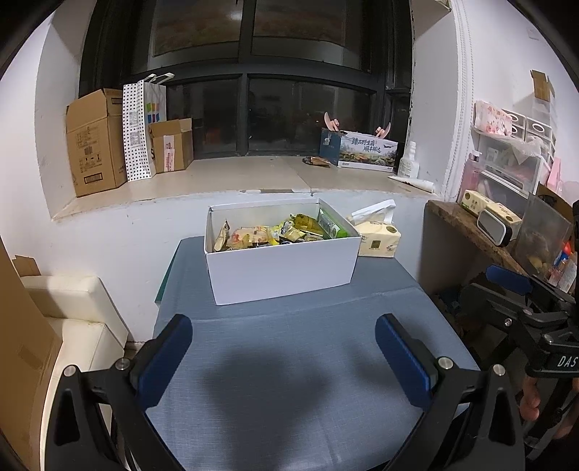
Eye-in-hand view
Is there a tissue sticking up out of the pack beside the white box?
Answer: Yes, a white tissue is sticking up out of the pack.
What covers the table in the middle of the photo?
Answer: The table is covered with a plain blue-grey cloth or mat.
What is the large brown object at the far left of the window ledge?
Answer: It is a cardboard box.
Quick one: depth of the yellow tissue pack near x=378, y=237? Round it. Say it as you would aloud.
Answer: Twenty-one inches
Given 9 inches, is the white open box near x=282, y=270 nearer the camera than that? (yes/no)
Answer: No
